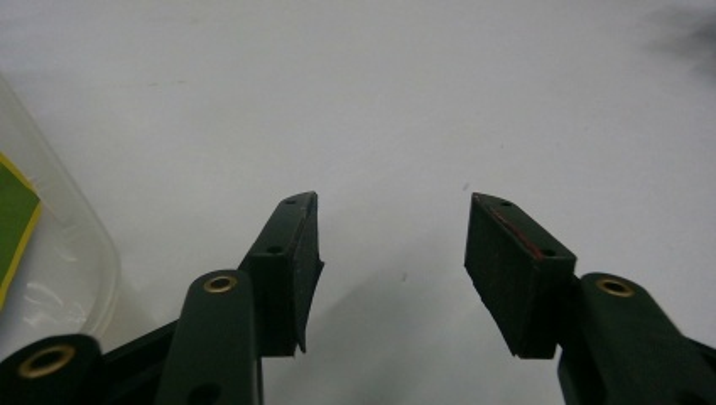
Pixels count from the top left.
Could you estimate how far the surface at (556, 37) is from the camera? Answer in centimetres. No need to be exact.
Around 26 centimetres.
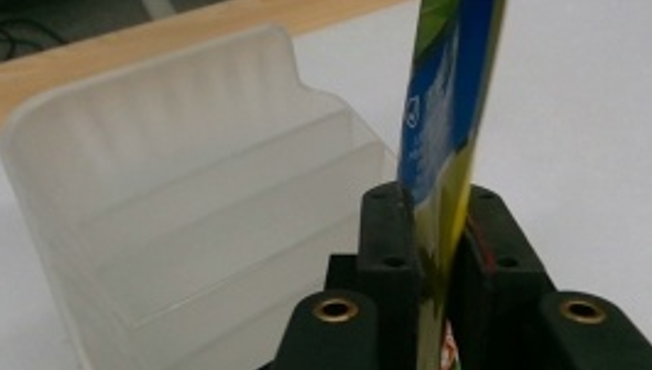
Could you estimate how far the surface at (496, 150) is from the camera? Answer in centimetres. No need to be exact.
Around 32 centimetres.
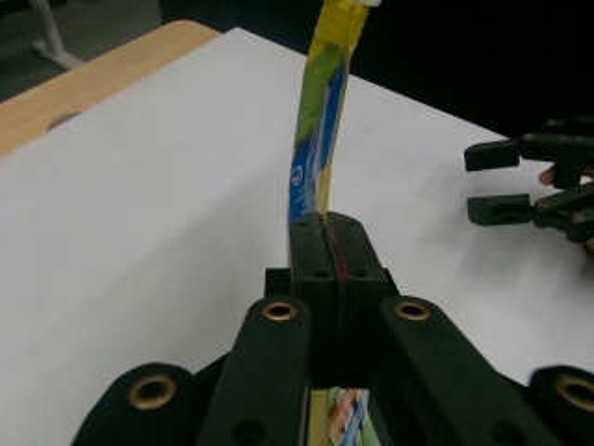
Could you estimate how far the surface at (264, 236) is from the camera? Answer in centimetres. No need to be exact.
Around 31 centimetres.
